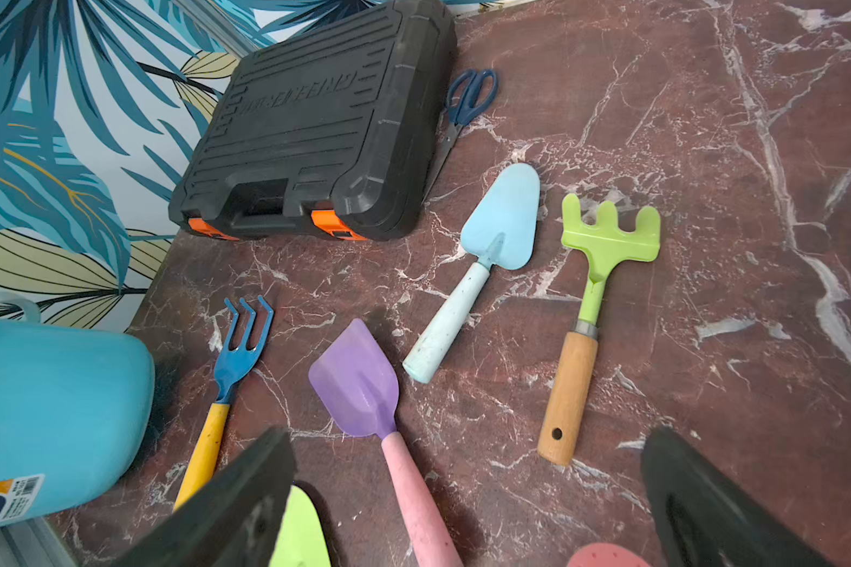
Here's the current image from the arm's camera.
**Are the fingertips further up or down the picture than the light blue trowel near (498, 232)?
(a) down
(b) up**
(a) down

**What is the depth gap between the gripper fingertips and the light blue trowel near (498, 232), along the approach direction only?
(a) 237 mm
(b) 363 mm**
(a) 237 mm

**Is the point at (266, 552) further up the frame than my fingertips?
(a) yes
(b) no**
(b) no

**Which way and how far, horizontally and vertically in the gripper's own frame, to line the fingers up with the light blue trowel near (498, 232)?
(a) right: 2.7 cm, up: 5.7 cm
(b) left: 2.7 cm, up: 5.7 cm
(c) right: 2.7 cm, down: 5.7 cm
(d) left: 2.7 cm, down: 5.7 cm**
(c) right: 2.7 cm, down: 5.7 cm

